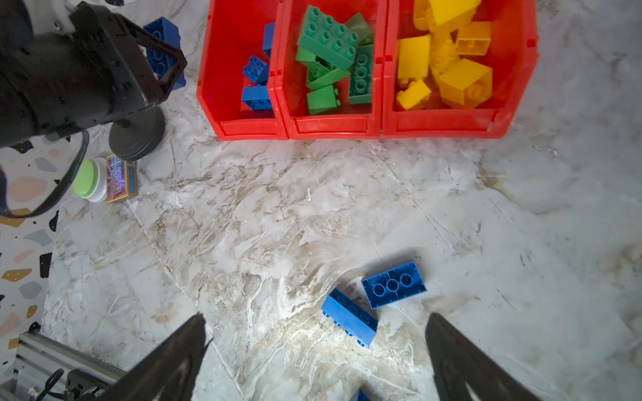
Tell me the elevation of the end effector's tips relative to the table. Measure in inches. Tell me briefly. The fingertips are 8.0 in off the table.
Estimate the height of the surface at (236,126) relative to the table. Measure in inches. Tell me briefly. Relative to the table, the height of the surface at (236,126) is 1.6 in.
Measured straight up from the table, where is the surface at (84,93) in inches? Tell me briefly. Measured up from the table, the surface at (84,93) is at 8.0 in.
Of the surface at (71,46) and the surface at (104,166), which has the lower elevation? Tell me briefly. The one that's lower is the surface at (104,166).
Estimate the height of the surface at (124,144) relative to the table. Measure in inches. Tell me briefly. Relative to the table, the height of the surface at (124,144) is 1.3 in.
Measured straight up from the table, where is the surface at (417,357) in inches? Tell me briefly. Measured up from the table, the surface at (417,357) is at 0.0 in.
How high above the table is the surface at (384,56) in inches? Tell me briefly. Measured up from the table, the surface at (384,56) is at 3.0 in.
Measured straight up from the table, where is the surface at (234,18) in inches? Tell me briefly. Measured up from the table, the surface at (234,18) is at 1.8 in.
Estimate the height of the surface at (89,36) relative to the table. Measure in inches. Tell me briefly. Measured up from the table, the surface at (89,36) is at 8.1 in.
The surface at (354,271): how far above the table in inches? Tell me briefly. The surface at (354,271) is 0.0 in above the table.
